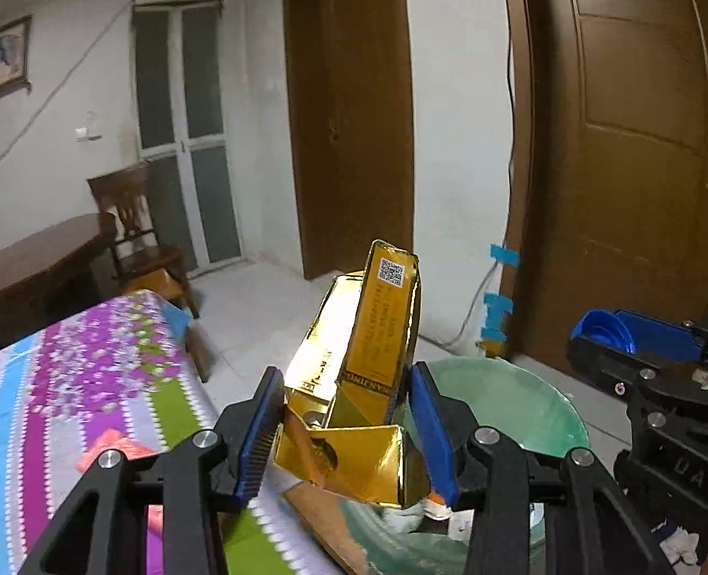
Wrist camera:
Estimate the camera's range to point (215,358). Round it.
about 151 centimeters
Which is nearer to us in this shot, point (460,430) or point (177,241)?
point (460,430)
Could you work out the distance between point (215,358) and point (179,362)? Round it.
about 127 centimeters
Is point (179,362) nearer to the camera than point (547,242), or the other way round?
point (179,362)
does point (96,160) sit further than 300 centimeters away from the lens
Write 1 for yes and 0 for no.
0
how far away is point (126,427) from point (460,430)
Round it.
about 34 centimeters
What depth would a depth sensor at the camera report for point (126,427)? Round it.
about 26 centimeters
